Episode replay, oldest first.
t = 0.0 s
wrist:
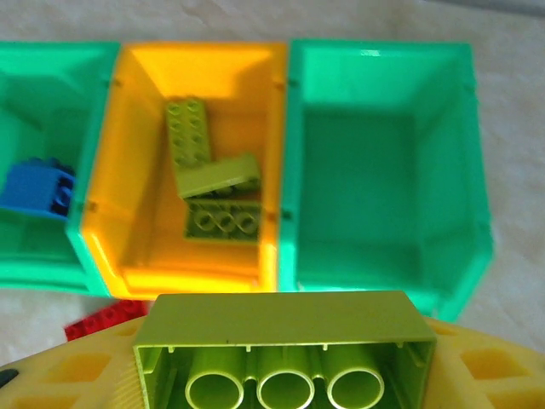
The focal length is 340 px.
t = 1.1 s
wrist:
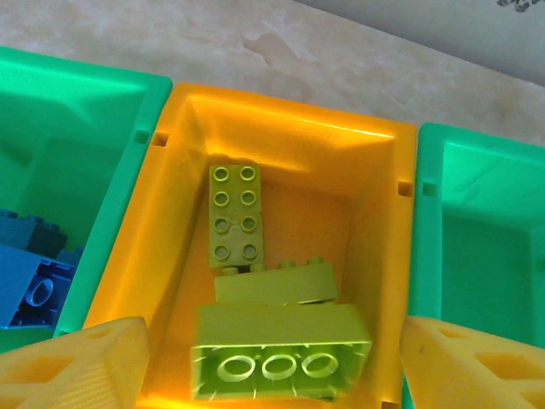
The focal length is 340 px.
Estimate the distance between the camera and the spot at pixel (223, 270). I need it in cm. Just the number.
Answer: 18.3
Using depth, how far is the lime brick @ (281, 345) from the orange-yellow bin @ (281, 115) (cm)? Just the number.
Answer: 10.0
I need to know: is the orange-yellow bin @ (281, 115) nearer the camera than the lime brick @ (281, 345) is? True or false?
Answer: False.
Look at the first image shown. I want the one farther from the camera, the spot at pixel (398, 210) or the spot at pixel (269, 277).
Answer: spot at pixel (398, 210)
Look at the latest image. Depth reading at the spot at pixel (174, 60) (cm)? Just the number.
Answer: 26.2
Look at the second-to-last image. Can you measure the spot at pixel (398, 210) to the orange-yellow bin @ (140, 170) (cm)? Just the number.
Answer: 20.5
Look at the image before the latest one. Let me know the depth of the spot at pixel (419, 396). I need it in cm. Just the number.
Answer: 5.6
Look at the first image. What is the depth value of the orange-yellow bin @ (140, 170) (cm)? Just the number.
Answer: 25.3
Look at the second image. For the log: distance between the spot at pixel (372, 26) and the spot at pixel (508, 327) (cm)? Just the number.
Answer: 25.0
